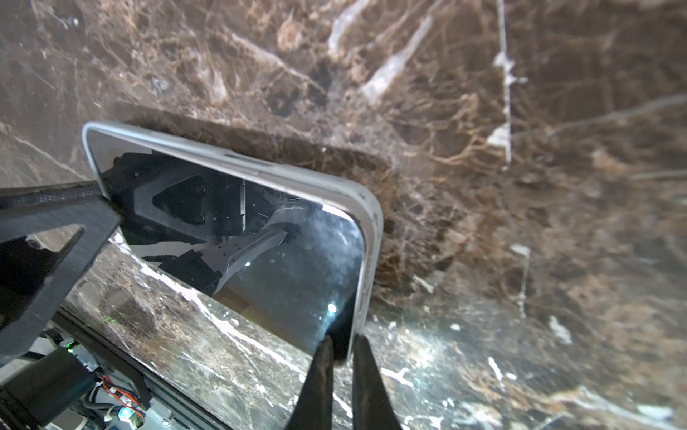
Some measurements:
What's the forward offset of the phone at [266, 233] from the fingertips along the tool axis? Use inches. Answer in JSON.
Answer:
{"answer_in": 0.5}
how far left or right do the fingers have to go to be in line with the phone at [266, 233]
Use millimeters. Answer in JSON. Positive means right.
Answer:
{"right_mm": -27}
